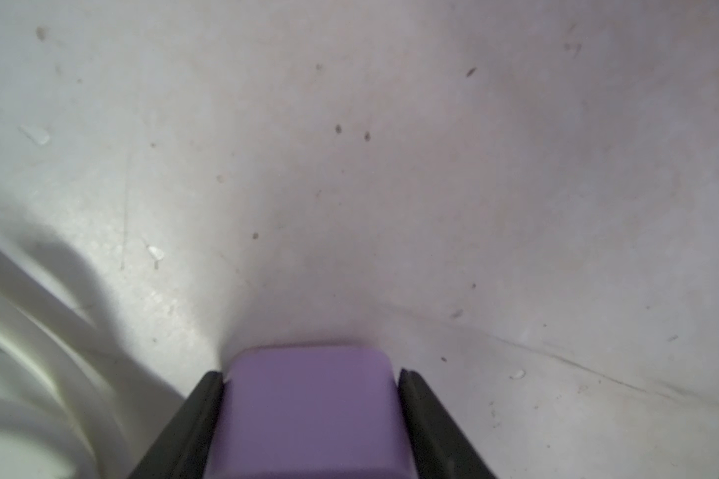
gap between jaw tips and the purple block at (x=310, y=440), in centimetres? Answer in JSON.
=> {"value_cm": 2.0}
